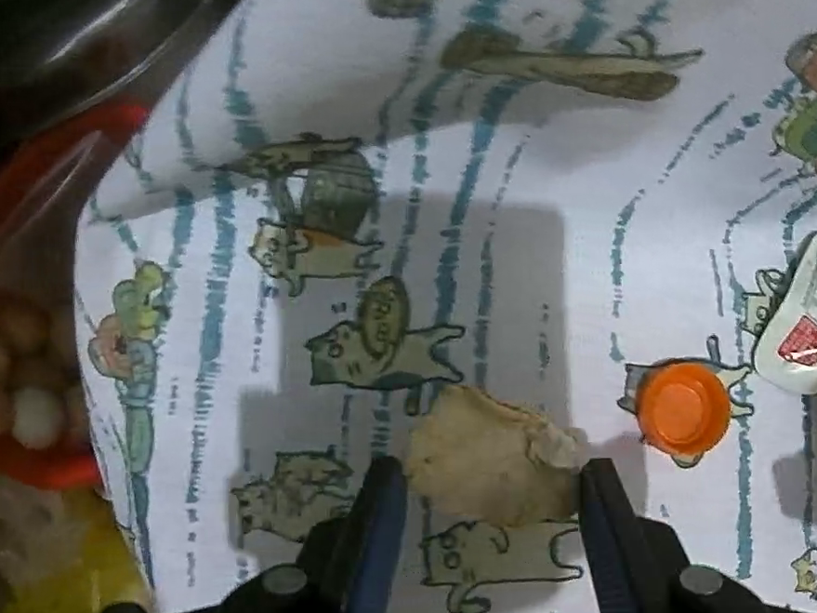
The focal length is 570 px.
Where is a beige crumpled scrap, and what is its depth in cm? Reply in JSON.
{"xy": [490, 463], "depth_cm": 12.5}
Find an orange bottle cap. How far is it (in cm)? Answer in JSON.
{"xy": [682, 412], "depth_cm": 18.3}
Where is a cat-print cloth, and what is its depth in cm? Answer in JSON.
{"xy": [587, 220], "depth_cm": 19.3}
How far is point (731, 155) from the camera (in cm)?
16.4
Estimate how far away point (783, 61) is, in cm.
11.9
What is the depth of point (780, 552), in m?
0.178
